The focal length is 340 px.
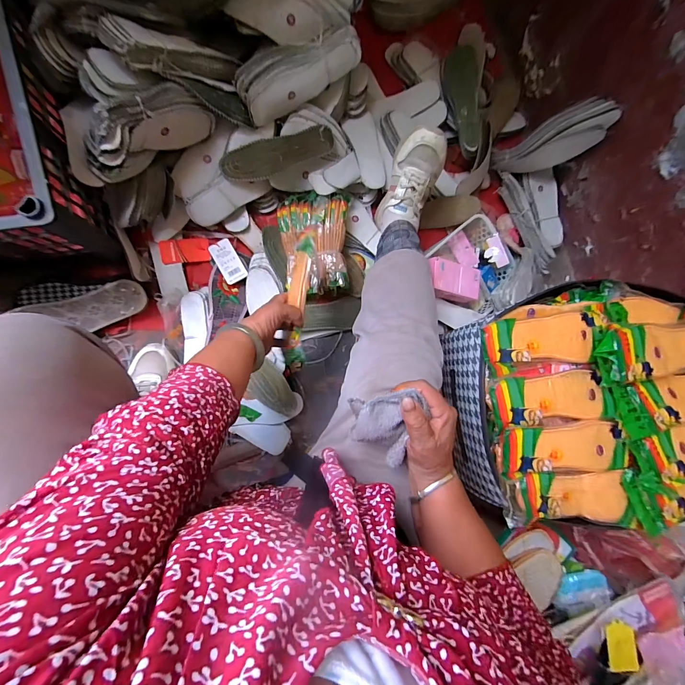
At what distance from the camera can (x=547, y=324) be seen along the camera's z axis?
0.500 m

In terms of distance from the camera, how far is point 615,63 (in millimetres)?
653

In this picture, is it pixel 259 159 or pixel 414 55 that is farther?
pixel 414 55

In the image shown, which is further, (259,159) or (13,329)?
(259,159)

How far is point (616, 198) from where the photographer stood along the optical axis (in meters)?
0.748

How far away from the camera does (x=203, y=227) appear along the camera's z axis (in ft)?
2.330

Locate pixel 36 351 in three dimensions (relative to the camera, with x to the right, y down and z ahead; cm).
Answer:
(-26.7, 0.8, 29.6)

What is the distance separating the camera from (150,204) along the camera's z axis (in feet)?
2.055

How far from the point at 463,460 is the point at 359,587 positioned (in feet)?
1.461

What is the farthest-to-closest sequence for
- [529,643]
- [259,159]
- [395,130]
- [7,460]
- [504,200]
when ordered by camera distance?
[504,200]
[395,130]
[259,159]
[529,643]
[7,460]

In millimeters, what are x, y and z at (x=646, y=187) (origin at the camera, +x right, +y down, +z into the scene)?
(617, -315, 688)

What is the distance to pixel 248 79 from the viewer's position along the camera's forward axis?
1.948ft

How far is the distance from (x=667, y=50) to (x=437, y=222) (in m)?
0.459

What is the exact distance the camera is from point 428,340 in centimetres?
46.1

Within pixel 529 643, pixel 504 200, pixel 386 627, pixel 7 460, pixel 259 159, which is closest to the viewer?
pixel 386 627

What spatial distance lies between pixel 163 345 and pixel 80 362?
355 millimetres

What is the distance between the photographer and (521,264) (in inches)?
28.16

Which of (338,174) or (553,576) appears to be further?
(338,174)

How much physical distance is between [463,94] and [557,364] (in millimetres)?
617

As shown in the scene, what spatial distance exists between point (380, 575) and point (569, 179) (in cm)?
96.0

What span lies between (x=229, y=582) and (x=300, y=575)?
3.7 cm

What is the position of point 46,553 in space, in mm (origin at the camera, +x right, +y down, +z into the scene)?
(-138, 99, 159)

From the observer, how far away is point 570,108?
0.697 metres
